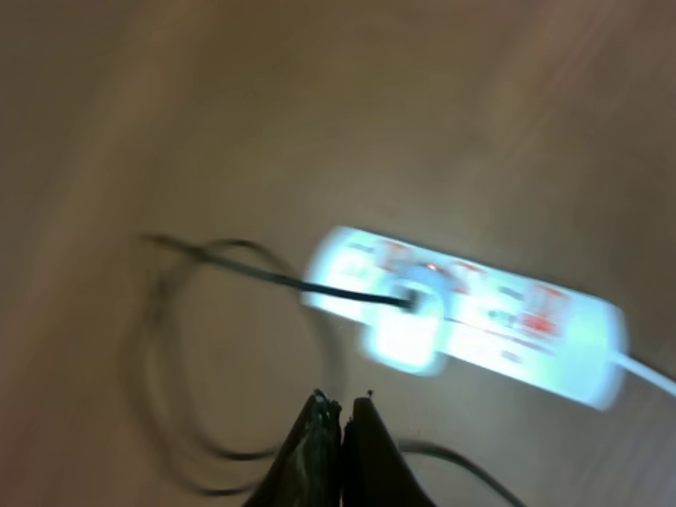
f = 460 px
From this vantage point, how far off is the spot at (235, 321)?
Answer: 0.405 meters
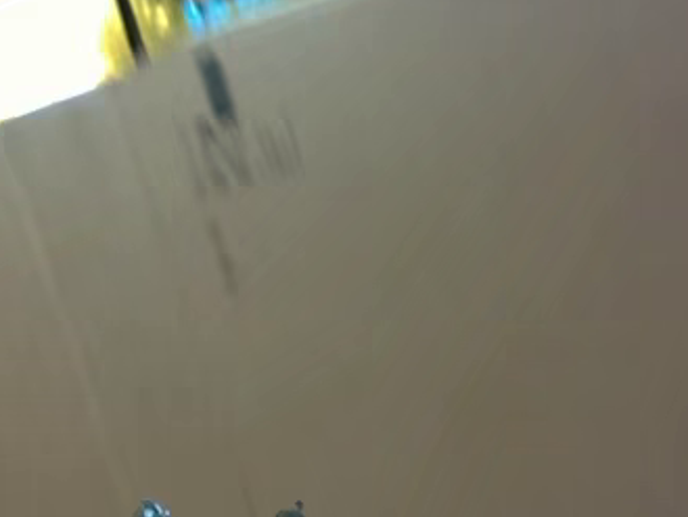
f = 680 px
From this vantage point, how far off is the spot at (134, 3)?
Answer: 2.354 meters
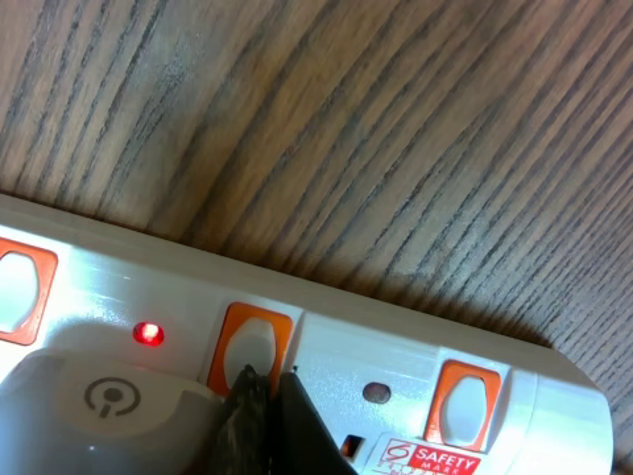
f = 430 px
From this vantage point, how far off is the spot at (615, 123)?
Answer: 0.113 meters
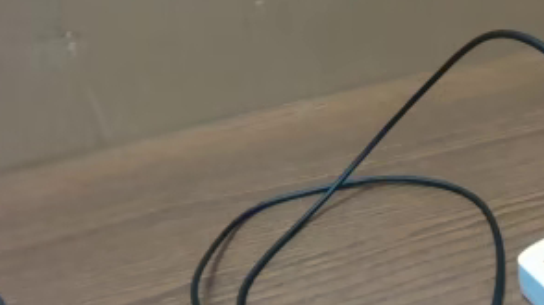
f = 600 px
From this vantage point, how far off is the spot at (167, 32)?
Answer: 0.612 meters
